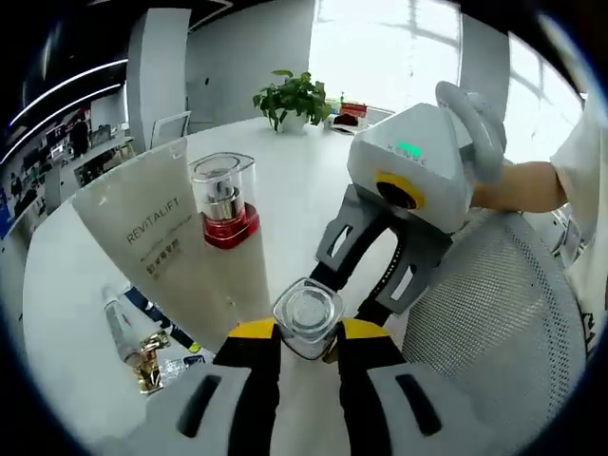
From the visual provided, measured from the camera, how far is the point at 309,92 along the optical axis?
0.784 m

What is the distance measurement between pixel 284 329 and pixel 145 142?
289.7 centimetres

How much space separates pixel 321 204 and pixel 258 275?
0.257 metres

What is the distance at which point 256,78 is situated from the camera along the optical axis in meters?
2.096

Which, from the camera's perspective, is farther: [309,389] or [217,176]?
[309,389]

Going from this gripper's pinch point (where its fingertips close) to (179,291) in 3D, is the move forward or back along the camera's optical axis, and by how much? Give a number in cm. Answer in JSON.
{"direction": "back", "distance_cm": 3.9}

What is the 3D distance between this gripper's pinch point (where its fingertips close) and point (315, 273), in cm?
3.1

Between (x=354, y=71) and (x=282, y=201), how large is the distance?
7.470 ft

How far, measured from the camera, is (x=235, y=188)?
0.111 metres

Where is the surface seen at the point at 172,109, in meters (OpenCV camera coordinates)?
(-1.899, -1.639, 1.951)

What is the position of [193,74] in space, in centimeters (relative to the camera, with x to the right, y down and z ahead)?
(-193.8, -256.5, 220.2)

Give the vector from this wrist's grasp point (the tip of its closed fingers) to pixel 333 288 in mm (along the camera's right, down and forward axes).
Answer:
(22, -5, 21)

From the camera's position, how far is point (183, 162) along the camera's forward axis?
0.079m

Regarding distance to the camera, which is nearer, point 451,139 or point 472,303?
point 451,139

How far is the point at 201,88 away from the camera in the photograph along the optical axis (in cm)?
234.0

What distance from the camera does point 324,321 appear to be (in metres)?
0.103

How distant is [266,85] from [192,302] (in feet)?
9.318

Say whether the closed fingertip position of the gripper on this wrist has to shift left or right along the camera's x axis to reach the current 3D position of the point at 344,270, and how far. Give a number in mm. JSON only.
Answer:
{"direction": "right", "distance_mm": 29}

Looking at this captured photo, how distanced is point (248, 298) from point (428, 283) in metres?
0.140

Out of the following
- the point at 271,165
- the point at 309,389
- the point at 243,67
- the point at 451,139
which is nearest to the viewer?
the point at 451,139

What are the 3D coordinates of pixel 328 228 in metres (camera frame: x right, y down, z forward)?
(0.015, 0.001, 0.153)

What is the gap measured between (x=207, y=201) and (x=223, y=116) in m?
3.241

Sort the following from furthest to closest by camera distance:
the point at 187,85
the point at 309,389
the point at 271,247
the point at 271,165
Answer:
the point at 187,85
the point at 271,165
the point at 271,247
the point at 309,389

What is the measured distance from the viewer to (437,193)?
0.069 m

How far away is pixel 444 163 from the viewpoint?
64 millimetres

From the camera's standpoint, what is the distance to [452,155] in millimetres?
64

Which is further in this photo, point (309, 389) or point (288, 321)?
point (309, 389)
